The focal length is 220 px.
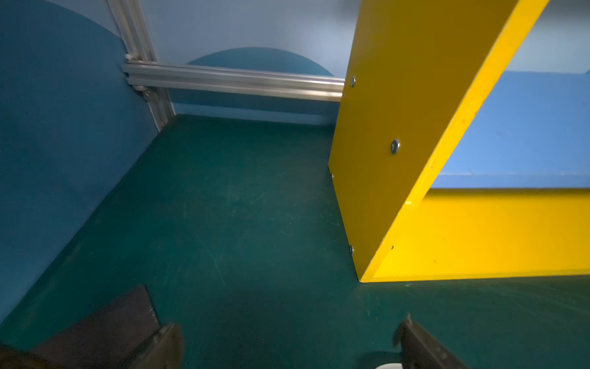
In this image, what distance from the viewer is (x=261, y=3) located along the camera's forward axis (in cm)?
35.8

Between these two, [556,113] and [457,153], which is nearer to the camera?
[457,153]

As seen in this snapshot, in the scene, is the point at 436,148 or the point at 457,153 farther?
the point at 457,153

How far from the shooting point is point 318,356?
19.0 cm

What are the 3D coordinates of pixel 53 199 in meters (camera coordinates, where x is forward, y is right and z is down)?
(0.267, -0.296, 0.017)

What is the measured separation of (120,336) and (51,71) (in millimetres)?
298

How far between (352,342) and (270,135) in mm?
338

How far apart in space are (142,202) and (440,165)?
1.123 feet

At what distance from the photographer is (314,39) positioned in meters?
0.386

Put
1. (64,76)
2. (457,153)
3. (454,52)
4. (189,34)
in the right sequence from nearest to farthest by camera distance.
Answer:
1. (454,52)
2. (457,153)
3. (64,76)
4. (189,34)

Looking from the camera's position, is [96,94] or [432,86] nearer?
[432,86]

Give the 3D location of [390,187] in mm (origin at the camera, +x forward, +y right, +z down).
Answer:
(177, 75, 3)

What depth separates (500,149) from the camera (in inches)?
6.57

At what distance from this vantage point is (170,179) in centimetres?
33.5

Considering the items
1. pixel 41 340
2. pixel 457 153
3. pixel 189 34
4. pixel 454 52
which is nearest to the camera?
pixel 454 52

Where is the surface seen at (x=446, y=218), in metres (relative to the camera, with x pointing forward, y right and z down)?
(0.296, 0.201, 0.043)

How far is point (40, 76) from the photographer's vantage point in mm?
260

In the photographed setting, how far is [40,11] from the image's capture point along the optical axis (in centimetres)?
25.9

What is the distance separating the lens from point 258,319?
8.18 inches

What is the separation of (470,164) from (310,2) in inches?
13.04

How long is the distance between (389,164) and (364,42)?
12.8 cm

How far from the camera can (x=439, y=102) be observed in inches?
5.03

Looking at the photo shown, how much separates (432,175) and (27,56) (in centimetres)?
41.0
